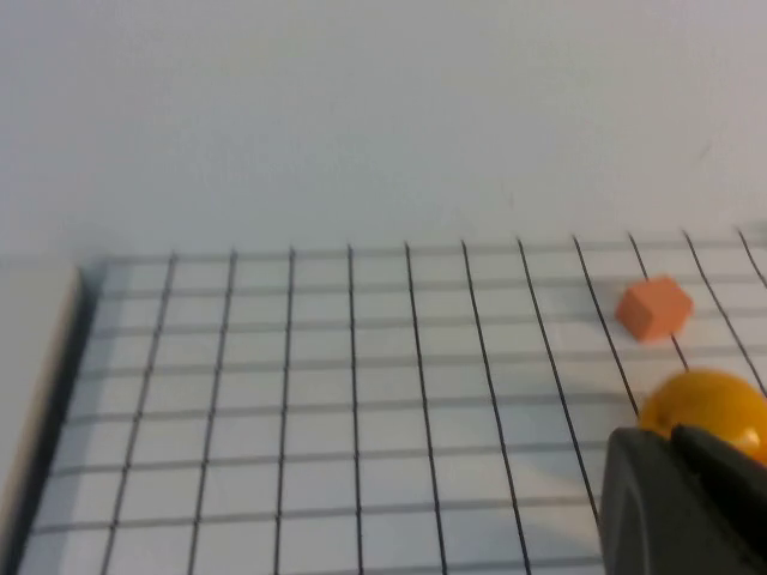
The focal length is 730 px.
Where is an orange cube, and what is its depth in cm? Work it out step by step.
Pixel: (653, 307)
Edges: (630, 332), (678, 284)
Size in the image = sqrt((678 - 630)^2 + (332 - 284)^2) = 68 px
Physical size: about 5.4 cm
Depth = focal length * physical size / size in the image = 730 * 5.4 / 68 = 58.0 cm
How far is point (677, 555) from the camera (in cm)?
7.7
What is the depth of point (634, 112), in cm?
53.8
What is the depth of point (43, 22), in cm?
46.0
